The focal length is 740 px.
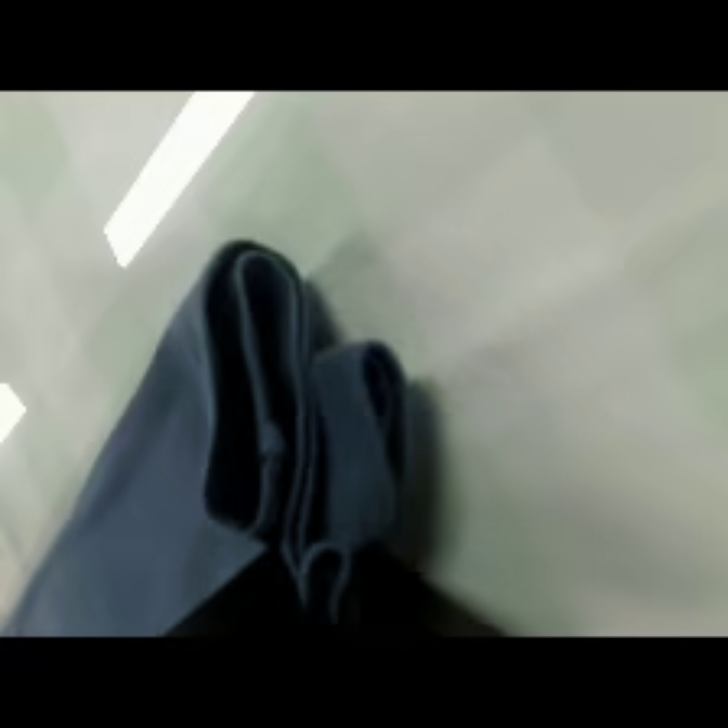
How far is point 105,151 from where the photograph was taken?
0.637 feet

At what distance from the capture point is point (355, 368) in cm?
13.9

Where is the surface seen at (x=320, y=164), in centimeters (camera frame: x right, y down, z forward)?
(0.1, -4.7, 14.6)

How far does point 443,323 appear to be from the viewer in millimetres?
135

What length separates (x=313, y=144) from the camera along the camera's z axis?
0.145 metres

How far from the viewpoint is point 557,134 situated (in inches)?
4.43

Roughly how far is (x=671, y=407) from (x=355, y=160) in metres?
0.071

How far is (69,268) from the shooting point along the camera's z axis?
22.3 centimetres

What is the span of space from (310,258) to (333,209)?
0.012 metres

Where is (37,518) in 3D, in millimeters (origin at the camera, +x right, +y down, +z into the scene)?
(-109, 44, 291)

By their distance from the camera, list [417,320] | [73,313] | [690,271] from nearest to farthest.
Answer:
[690,271] → [417,320] → [73,313]

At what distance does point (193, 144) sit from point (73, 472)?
135 mm

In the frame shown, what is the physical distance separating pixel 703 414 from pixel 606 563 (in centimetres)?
3.1

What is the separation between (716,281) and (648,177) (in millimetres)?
17

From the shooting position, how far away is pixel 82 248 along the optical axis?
0.215 meters

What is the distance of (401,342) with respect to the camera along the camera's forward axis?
0.143 metres

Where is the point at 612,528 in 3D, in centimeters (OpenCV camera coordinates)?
(4.9, 2.0, 12.2)

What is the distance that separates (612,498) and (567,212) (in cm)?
4.6

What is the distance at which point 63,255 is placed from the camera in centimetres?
22.3

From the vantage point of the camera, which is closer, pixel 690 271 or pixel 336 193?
pixel 690 271

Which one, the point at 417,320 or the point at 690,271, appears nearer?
the point at 690,271

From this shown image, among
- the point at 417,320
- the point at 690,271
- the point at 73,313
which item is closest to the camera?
the point at 690,271

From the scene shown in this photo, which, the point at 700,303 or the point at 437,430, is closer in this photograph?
the point at 700,303
